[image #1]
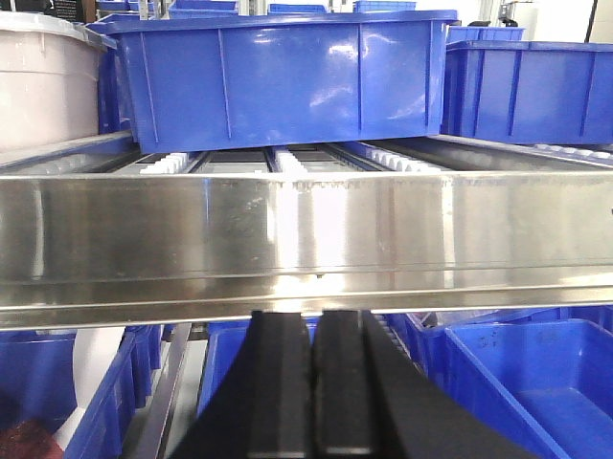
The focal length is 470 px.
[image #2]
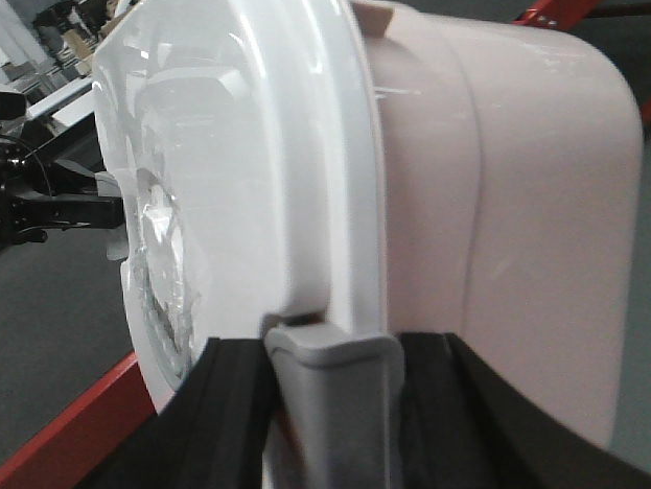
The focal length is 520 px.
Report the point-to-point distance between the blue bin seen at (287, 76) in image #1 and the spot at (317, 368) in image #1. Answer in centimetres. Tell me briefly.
Estimated: 58.8 centimetres.
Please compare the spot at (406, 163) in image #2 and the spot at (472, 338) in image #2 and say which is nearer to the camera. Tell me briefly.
The closer one is the spot at (406, 163) in image #2.
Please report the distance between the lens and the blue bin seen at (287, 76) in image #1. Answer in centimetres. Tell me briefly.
Roughly 63.7 centimetres from the viewpoint.
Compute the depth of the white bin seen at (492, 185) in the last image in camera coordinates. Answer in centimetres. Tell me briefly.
I'd estimate 12.9 centimetres.
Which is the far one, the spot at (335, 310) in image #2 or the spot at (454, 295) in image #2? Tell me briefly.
The spot at (454, 295) in image #2 is further away.
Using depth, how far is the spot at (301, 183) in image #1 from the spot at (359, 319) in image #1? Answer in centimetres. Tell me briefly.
Straight line: 19.3 centimetres.
